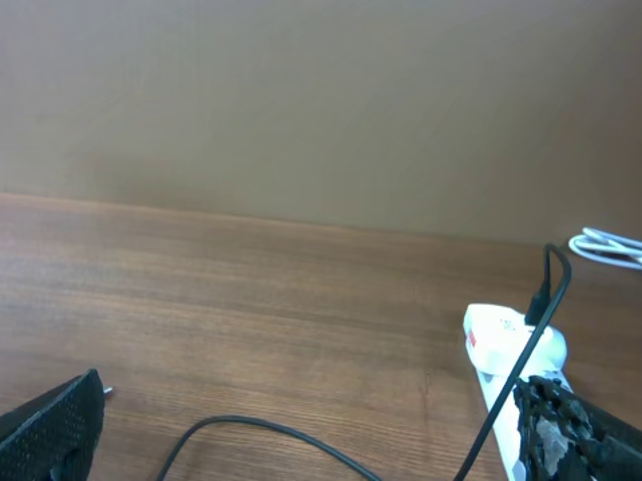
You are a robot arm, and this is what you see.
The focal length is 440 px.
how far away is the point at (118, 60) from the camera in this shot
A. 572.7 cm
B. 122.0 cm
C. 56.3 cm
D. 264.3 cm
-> C
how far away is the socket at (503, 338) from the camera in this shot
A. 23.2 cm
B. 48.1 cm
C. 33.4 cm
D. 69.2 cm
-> C
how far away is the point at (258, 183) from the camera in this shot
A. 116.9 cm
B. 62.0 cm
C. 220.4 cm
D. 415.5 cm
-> B
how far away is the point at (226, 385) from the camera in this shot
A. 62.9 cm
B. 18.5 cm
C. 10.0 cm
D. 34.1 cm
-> D
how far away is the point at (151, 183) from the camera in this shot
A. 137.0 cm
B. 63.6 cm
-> B
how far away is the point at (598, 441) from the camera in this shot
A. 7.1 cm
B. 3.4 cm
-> A
